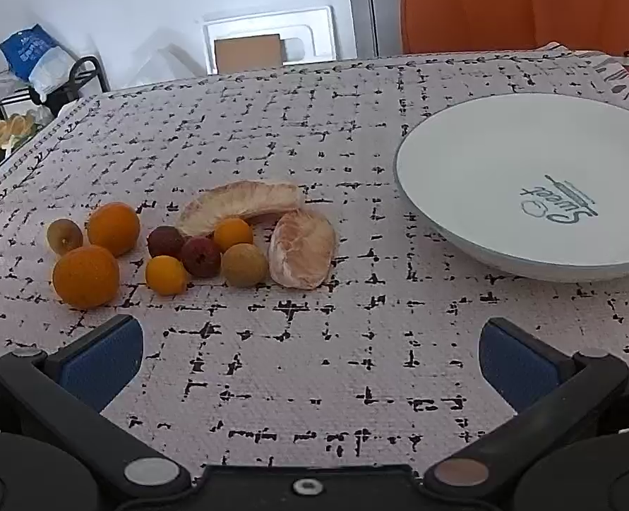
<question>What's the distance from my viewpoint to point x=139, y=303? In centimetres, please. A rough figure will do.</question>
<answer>31 centimetres.</answer>
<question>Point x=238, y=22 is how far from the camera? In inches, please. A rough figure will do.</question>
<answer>67 inches.</answer>
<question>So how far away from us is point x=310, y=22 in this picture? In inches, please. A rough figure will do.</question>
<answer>65 inches.</answer>
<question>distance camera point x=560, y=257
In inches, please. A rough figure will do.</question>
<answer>11 inches.</answer>
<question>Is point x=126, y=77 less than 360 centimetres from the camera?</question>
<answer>Yes.</answer>
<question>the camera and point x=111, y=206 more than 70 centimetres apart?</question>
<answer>No.</answer>
